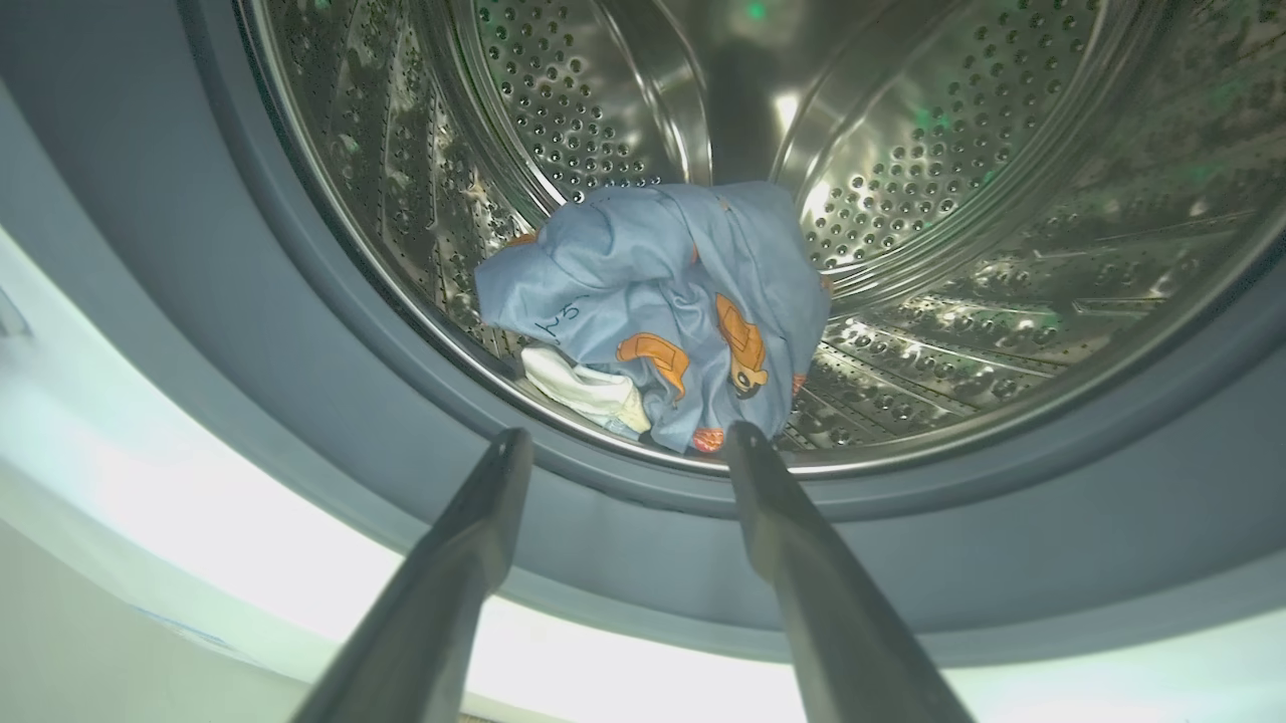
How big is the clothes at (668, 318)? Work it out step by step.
Physical size ≈ 15.8 cm
Opposite edges: (484, 323), (829, 315)
Size in the image = √((829 - 484)² + (323 - 315)²) = 345 px
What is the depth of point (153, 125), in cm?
9.8
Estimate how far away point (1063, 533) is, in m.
0.14
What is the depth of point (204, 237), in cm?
11.3
